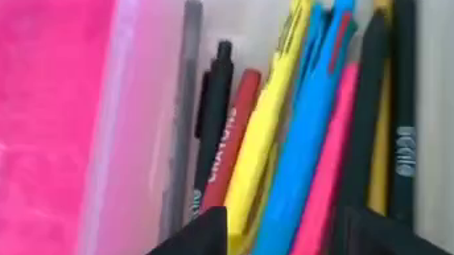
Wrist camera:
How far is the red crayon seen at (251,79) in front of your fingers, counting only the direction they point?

7.6 centimeters

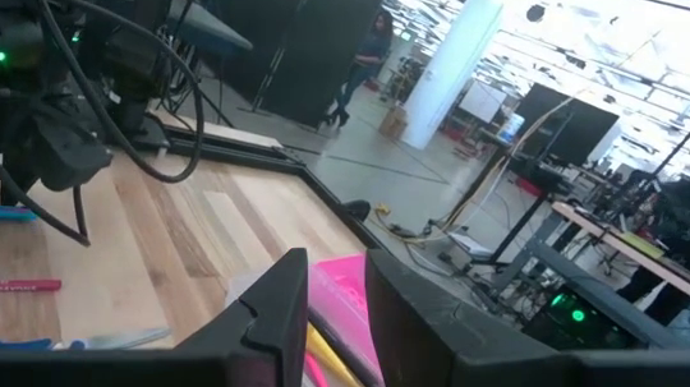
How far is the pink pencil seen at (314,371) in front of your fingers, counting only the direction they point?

21.5 centimeters

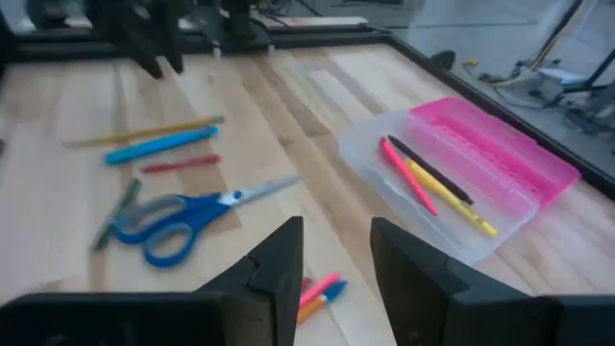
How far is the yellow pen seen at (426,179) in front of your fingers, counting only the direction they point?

26.5 centimeters

